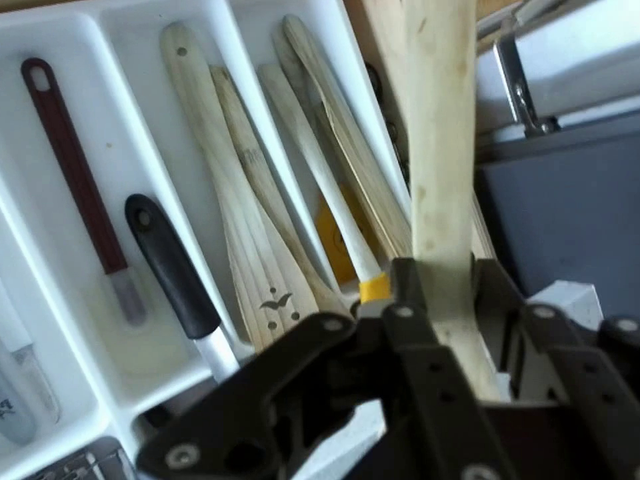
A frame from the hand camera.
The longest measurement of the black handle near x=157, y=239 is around 12.1 centimetres.
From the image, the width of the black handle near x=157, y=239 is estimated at 2.7 centimetres.
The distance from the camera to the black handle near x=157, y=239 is 37.0 centimetres.
